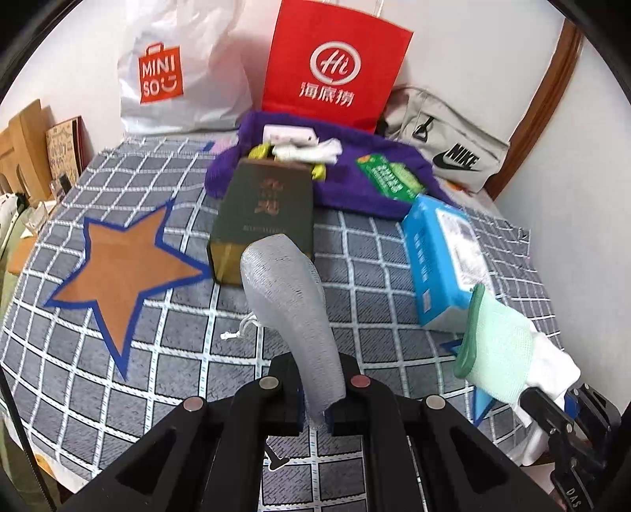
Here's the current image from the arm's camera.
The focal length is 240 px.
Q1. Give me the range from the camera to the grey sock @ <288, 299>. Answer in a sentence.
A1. The grey sock @ <288, 299> has a depth from the camera of 3.3 inches.

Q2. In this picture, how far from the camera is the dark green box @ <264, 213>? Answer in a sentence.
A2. From the lens, the dark green box @ <264, 213> is about 7.1 inches away.

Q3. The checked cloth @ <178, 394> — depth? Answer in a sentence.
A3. The checked cloth @ <178, 394> is at a depth of 5.7 inches.

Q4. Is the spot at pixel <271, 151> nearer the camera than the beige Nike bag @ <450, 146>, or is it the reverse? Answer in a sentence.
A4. Of the spot at pixel <271, 151> and the beige Nike bag @ <450, 146>, the shallower in depth is the spot at pixel <271, 151>.

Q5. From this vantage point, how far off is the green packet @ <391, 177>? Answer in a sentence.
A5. In camera coordinates, the green packet @ <391, 177> has a depth of 13.7 inches.

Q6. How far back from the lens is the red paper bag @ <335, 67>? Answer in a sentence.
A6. The distance from the camera to the red paper bag @ <335, 67> comes out to 11.7 inches.

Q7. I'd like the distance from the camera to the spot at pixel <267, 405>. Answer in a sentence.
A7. The spot at pixel <267, 405> is at a depth of 2.8 inches.

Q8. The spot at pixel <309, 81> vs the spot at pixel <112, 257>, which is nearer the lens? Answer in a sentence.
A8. From the camera's viewpoint, the closer of the spot at pixel <309, 81> and the spot at pixel <112, 257> is the spot at pixel <112, 257>.

